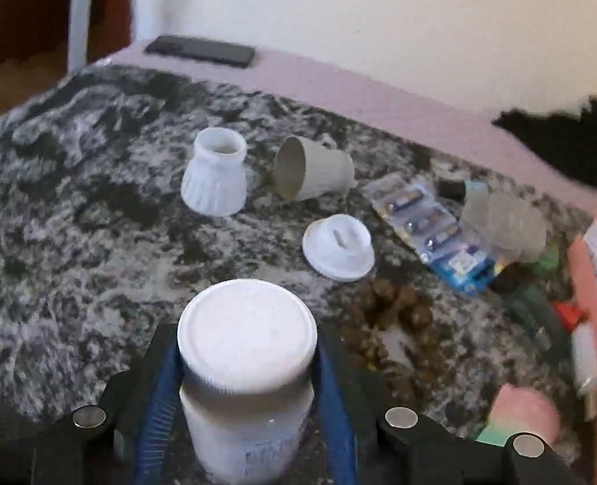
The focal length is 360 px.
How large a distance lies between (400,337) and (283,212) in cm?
16.7

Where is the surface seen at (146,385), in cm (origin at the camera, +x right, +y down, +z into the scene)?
(-3.6, 3.6, 8.3)

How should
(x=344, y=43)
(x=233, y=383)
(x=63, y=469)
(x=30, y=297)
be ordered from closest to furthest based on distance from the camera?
(x=63, y=469), (x=233, y=383), (x=30, y=297), (x=344, y=43)

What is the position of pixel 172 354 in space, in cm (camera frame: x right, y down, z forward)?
(-3.5, 3.3, 10.2)

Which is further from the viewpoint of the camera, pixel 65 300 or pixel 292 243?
pixel 292 243

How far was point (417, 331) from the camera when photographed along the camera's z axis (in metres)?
0.305

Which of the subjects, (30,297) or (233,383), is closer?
(233,383)

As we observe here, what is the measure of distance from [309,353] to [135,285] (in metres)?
0.222

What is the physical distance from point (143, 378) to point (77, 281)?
0.232 meters

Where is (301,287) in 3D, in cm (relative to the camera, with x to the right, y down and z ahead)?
(0.3, 3.9, 32.1)

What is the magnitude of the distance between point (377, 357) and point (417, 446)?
223mm

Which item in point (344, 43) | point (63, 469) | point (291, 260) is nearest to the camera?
point (63, 469)

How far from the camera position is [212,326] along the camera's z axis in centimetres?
10.9

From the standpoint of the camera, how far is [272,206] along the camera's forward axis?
0.381 metres

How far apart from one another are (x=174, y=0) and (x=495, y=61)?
26.87 inches

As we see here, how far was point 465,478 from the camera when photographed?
0.061m

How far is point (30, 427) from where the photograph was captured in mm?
183

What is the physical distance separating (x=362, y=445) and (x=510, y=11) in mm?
753

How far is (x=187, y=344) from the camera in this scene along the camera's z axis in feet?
0.342

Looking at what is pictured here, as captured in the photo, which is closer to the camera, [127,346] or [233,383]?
[233,383]

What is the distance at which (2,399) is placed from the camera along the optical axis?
18.8 centimetres

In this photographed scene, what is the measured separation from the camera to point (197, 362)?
0.331 feet

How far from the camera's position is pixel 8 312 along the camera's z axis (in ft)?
0.758
